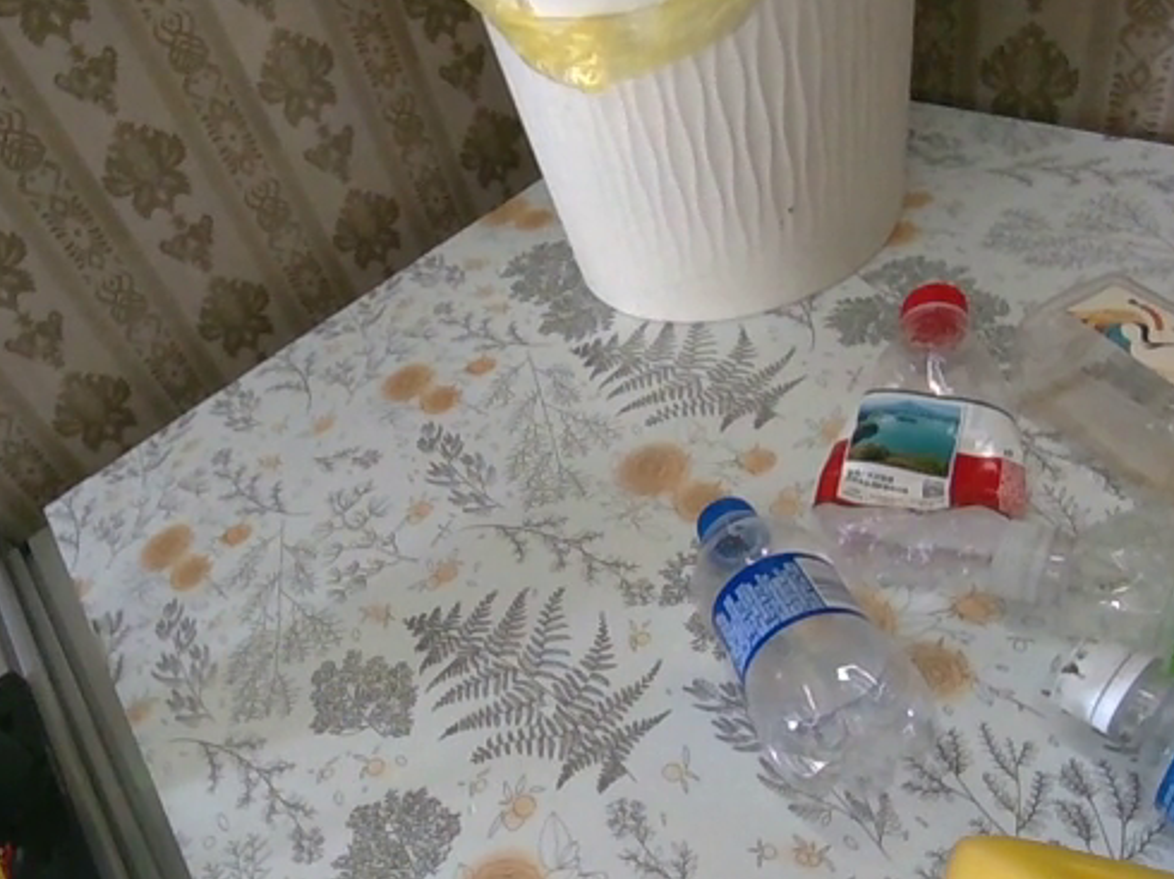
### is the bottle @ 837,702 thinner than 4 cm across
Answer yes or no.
No

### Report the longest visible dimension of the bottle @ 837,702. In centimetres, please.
About 14 cm

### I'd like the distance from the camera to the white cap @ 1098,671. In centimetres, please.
About 32 cm

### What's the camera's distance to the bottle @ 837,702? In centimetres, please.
About 33 cm

